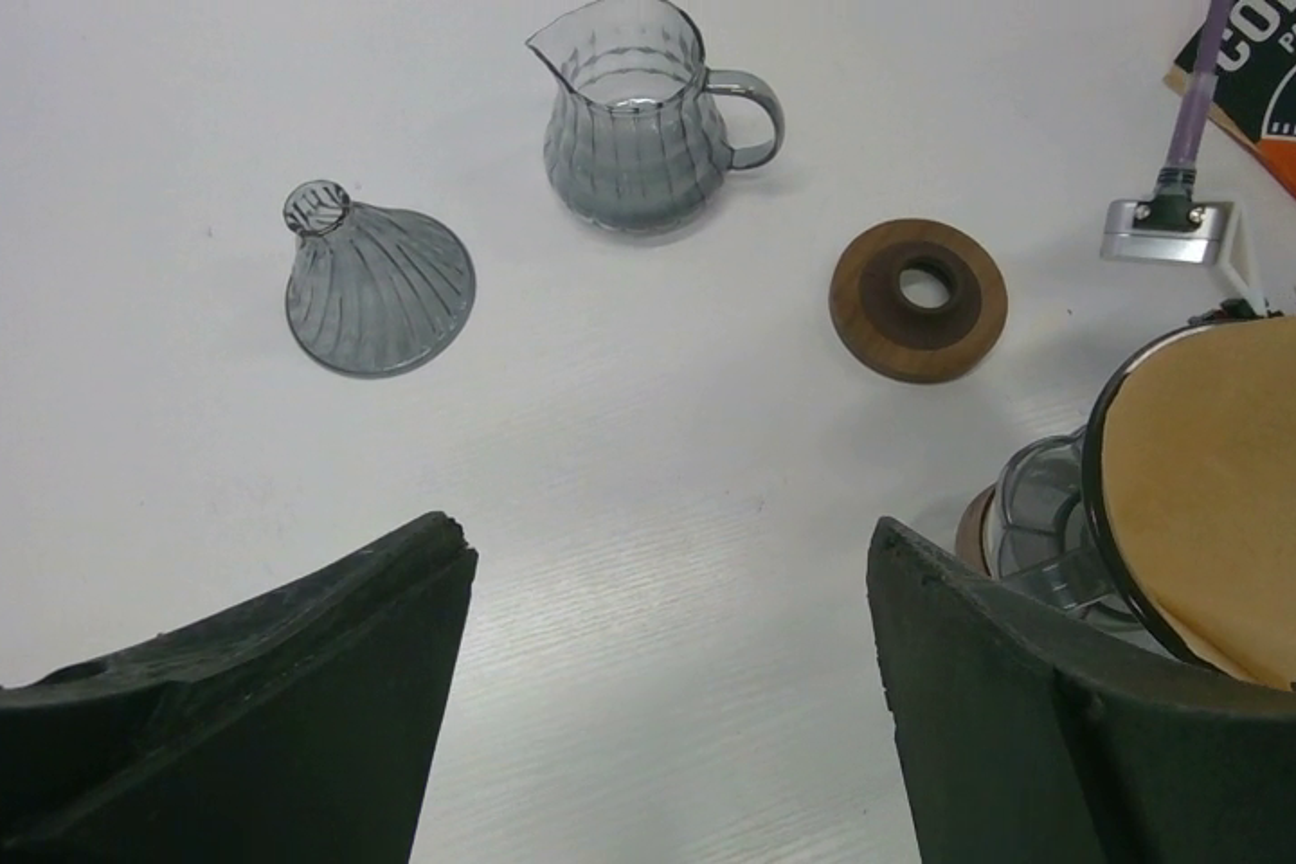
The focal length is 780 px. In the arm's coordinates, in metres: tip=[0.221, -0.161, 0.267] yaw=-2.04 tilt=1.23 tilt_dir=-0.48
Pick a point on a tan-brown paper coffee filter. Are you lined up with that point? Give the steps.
Tan-brown paper coffee filter: at (1269, 423)
Where the gripper would land if it went straight down: (679, 643)
Error right in the picture ~ 0.152 m
Error up in the picture ~ 0.036 m
Picture right, in the arm's axes = (cos(yaw), sin(yaw)) = (cos(-2.04), sin(-2.04)) = (-0.452, -0.892)
Picture up, in the arm's axes = (-sin(yaw), cos(yaw)) = (0.892, -0.452)
Move = error right * picture right + error up * picture up = 0.152 * (-0.452, -0.892) + 0.036 * (0.892, -0.452) = (-0.037, -0.152) m
Goal = tip + move = (0.221, -0.161) + (-0.037, -0.152) = (0.184, -0.313) m
Distance to move = sqrt((-0.037)**2 + (-0.152)**2) = 0.156 m
Lined up (within 0.02 m)? 0.156 >= 0.02, so no
